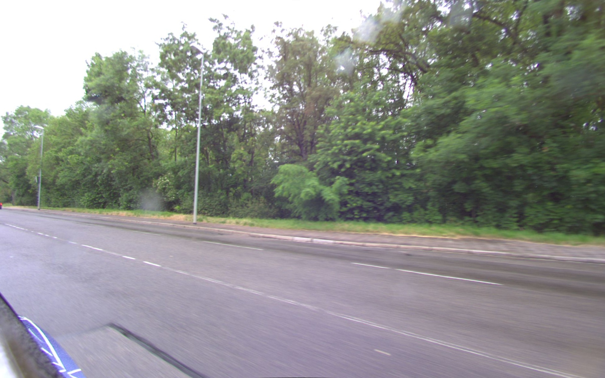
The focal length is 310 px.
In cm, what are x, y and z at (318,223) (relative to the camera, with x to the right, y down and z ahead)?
(106, 177, 1594)

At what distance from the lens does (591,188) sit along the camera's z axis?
1155 centimetres

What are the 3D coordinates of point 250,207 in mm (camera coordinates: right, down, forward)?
(-3667, 1482, 24394)

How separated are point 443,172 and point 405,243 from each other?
509 cm

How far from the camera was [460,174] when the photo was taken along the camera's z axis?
14.2 m

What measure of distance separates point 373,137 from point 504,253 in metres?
8.28

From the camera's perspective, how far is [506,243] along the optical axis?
11251mm

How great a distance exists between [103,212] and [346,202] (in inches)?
994

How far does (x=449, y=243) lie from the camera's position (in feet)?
35.9

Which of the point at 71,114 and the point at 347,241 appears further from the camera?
the point at 71,114

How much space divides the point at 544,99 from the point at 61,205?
2023 inches

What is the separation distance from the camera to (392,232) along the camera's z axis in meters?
14.0

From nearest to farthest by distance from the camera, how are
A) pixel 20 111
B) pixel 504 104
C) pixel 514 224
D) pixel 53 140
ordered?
pixel 504 104 → pixel 514 224 → pixel 53 140 → pixel 20 111

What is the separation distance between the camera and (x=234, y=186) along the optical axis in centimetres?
2325

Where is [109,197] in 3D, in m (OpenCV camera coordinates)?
(-20.67, 0.98, 34.59)

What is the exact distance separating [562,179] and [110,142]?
3049 cm

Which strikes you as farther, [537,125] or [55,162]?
[55,162]

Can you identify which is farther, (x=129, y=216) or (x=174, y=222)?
(x=129, y=216)

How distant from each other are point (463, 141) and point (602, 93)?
513 centimetres

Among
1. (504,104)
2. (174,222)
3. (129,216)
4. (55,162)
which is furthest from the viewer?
(55,162)

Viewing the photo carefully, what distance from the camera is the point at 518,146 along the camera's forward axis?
12853 millimetres

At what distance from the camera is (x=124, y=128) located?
2558 cm

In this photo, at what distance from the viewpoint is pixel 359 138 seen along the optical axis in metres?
16.3
